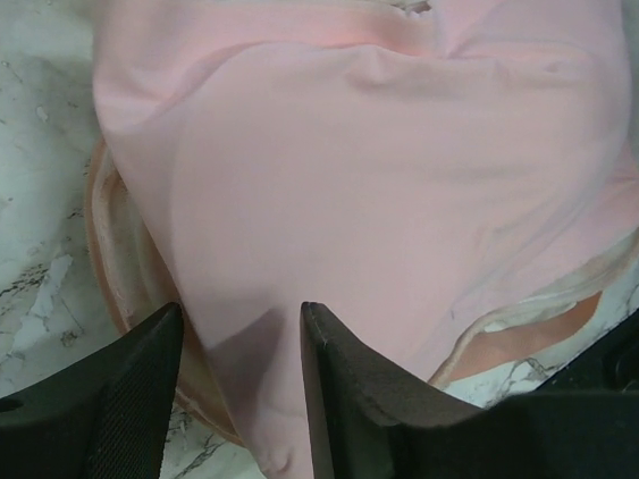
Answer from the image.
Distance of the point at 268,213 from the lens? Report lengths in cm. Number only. 16.1
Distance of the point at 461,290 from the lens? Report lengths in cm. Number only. 22.2
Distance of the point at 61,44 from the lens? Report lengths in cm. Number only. 15.1
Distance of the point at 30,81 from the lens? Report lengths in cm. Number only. 14.6
